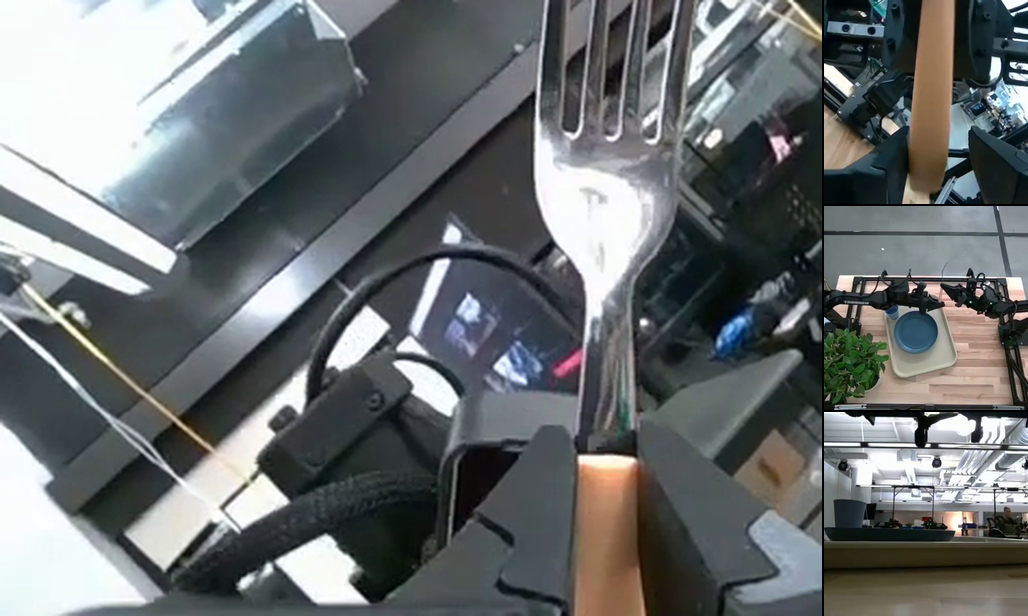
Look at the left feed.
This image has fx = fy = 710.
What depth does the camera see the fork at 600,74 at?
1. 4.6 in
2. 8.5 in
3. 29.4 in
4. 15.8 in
1
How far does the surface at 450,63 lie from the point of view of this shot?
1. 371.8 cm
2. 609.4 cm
1
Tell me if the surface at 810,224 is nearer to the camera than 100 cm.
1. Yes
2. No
2
